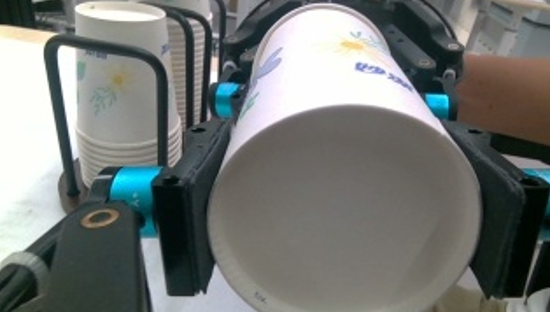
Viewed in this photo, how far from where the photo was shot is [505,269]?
0.07 meters

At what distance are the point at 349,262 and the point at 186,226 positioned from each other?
0.03 m

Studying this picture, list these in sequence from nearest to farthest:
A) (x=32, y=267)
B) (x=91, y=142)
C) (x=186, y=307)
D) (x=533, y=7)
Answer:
(x=32, y=267) → (x=186, y=307) → (x=91, y=142) → (x=533, y=7)

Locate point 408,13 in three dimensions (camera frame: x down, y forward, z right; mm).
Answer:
(-77, 198, 72)

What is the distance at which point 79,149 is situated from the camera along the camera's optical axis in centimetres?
27.1

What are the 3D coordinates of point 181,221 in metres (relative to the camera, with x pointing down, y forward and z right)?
(0.013, 0.078, -0.019)

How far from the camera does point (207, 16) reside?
328 millimetres

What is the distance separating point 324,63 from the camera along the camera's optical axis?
86mm

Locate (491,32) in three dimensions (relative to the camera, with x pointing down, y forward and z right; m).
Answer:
(-1.073, 3.147, 1.879)

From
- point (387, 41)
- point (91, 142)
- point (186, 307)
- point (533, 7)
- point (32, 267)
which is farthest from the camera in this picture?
point (533, 7)

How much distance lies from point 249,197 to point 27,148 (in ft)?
1.10

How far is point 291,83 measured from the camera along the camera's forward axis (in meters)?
0.08

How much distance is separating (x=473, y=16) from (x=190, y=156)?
4039mm

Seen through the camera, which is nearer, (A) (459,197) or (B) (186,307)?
(A) (459,197)

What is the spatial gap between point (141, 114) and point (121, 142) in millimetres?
24

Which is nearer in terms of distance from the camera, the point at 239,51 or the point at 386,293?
the point at 386,293

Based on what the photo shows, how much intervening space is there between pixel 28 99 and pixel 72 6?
2577 millimetres

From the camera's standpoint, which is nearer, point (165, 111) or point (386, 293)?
point (386, 293)

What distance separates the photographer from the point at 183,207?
0.251 feet

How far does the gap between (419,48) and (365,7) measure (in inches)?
1.40

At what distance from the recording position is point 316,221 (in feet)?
0.26

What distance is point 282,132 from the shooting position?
7.0cm

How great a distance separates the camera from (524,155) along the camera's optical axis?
359mm
